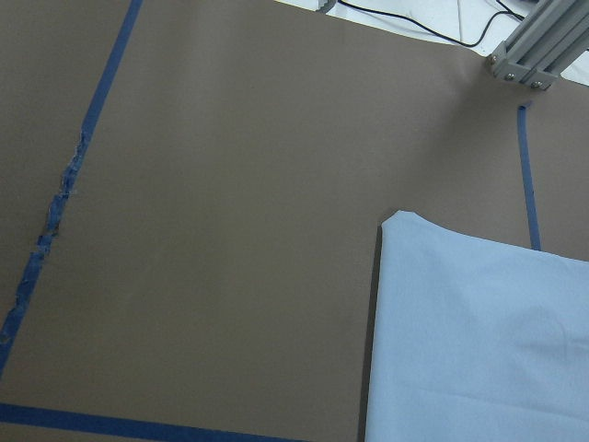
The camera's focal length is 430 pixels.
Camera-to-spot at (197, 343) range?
approx. 29.1cm
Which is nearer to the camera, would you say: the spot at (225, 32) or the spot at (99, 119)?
the spot at (99, 119)
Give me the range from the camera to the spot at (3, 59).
approx. 34.5cm
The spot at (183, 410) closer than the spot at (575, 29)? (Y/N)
Y
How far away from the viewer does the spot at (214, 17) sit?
approx. 41.1cm
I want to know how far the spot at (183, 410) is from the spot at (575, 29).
approx. 46.8cm
